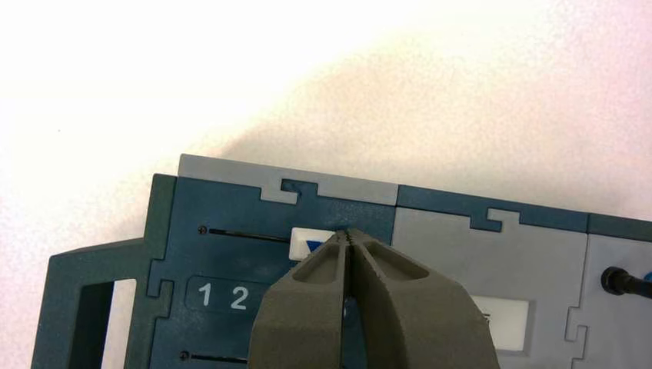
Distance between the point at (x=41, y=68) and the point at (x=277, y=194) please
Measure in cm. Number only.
20.1
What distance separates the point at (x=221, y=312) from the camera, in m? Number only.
0.145
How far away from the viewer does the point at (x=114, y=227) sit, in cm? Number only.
22.4
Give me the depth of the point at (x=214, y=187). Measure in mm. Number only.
146
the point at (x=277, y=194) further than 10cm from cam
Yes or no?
yes
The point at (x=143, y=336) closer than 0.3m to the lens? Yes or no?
yes
